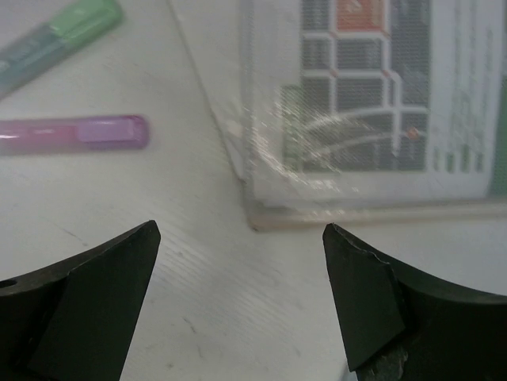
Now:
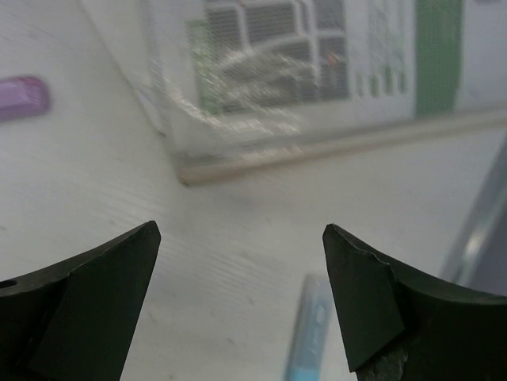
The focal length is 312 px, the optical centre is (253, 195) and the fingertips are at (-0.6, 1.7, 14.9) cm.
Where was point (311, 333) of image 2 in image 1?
out of view
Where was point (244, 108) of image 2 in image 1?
[323, 168]
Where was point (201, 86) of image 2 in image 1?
[286, 142]
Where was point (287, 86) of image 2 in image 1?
[366, 152]
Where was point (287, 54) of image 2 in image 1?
[370, 123]
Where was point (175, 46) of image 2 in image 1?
[268, 104]
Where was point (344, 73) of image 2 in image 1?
[422, 147]
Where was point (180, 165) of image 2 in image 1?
[253, 211]
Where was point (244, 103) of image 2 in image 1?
[323, 163]
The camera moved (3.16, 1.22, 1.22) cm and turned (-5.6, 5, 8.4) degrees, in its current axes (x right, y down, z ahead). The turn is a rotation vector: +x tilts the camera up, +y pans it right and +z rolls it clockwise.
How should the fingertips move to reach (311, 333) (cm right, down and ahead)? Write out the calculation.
Match in image 1: out of view, so can't triangulate
Depth by eye ≈ 25.8 cm
Right of the camera = (x - centre x) · depth / focal length = (311 - 253) · 25.8 / 312 = 4.8 cm
Down from the camera = (y - centre y) · depth / focal length = (333 - 195) · 25.8 / 312 = 11.4 cm
Offset = (right, down, depth) - fingertips = (4.8, 11.4, 25.8) - (-0.6, 1.7, 14.9) = (5.4, 9.7, 10.9) cm
Would closing now pinch that exact spot? no
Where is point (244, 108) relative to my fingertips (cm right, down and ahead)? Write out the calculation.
Match in image 1: (323, 168)
Lens distortion: small
With the camera's turn undone = (323, 168) rotated by (5.6, -5, -8.4) degrees = (289, 130)
Parallax in x = 289 - 244 = 45 px
Pixels from centre = 289 - 253 = 36 px
Depth = (focal length · move right - pixels from centre · move ahead) / parallax = (312 · 3.16 - 36 · 1.22) / 45 = (985.92 - 43.92) / 45 = 942 / 45 = 20.9 cm
Right of the camera = (x - centre x) · depth / focal length = (244 - 253) · 20.9 / 312 = -0.6 cm
Down from the camera = (y - centre y) · depth / focal length = (108 - 195) · 20.9 / 312 = -5.8 cm
Offset = (right, down, depth) - fingertips = (-0.6, -5.8, 20.9) - (-0.6, 1.7, 14.9) = (0.0, -7.5, 6.0) cm
Would closing now pinch that exact spot? no
